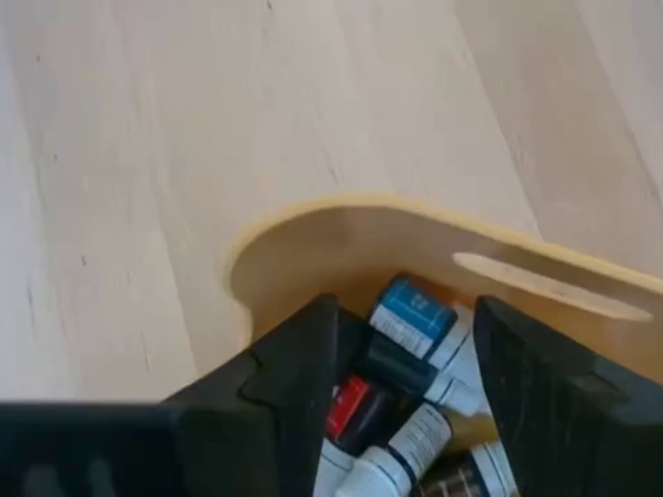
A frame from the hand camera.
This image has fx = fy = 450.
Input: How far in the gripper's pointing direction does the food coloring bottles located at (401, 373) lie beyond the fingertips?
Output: 2.6 centimeters
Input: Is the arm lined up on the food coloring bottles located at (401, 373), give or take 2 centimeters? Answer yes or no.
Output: No
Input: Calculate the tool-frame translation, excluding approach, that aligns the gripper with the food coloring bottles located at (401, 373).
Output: 0.1 centimeters to the right / 3.3 centimeters down
